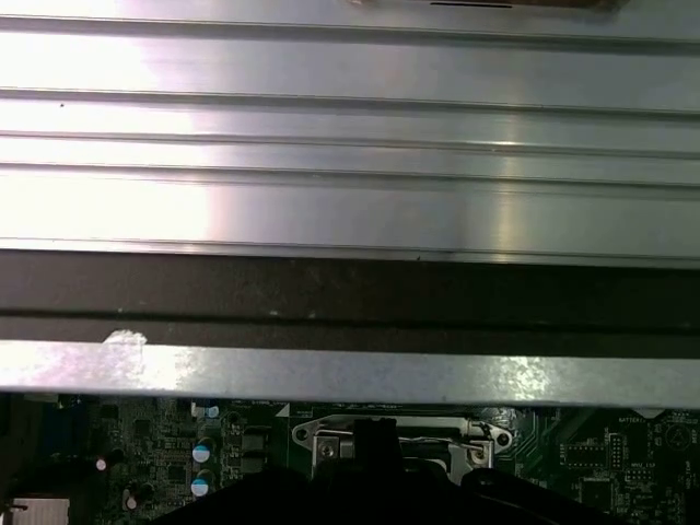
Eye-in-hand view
point 341,409 distance from lens = 20.4 cm
depth to point 100,159 = 22.2 cm
measured depth of point 197,47 = 22.5 cm
camera range to point 474,197 = 22.7 cm
point 598,164 camera range = 22.4 cm
3D distance between point 264,186 and point 598,164 = 17.5 cm
point 312,208 depth from viewpoint = 22.9 cm
point 264,186 z-depth = 22.8 cm
